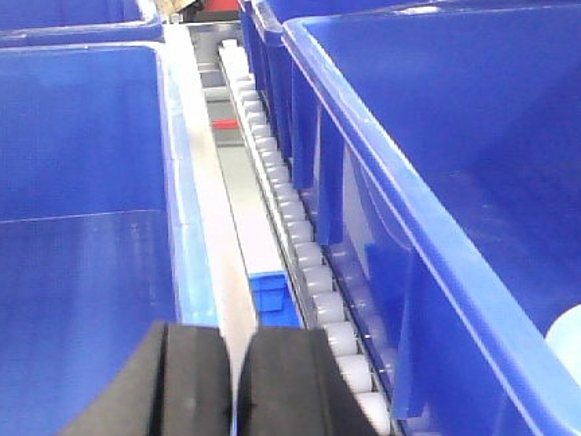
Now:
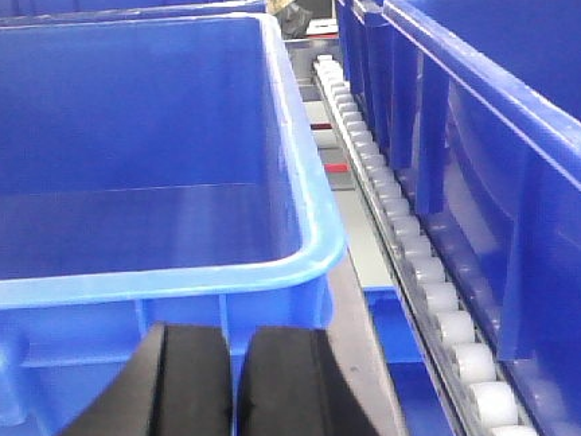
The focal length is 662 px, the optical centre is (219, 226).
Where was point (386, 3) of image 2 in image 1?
[285, 27]
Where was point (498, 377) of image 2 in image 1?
[392, 431]
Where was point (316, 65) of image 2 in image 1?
[221, 50]
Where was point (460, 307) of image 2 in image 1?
[359, 349]
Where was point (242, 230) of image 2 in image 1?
[146, 269]
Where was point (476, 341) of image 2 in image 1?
[373, 388]
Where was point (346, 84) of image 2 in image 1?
[251, 77]
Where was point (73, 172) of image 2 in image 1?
out of view
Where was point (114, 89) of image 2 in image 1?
[4, 120]
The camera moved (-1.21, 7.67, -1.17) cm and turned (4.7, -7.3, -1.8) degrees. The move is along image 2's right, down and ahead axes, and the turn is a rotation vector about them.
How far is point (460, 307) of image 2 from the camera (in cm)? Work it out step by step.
In image 1: (359, 349)
Lens distortion: small
Corrected for the turn = (359, 349) rotated by (-4.7, 7.3, 1.8) degrees = (449, 418)
Parallax in y = 418 - 307 = 111 px
Pixels from centre = 418 - 226 = 192 px
Depth = (focal length * move down - pixels from centre * move ahead) / parallax = (662 * 7.67 - 192 * (-1.17)) / 111 = (5077.54 - (-224.64)) / 111 = 5302.18 / 111 = 47.8 cm
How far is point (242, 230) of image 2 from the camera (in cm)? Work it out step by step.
In image 1: (146, 269)
Lens distortion: small
Corrected for the turn = (146, 269) rotated by (-4.7, 7.3, 1.8) degrees = (228, 323)
Parallax in y = 323 - 230 = 93 px
Pixels from centre = 323 - 226 = 97 px
Depth = (focal length * move down - pixels from centre * move ahead) / parallax = (662 * 7.67 - 97 * (-1.17)) / 93 = (5077.54 - (-113.49)) / 93 = 5191.03 / 93 = 55.8 cm
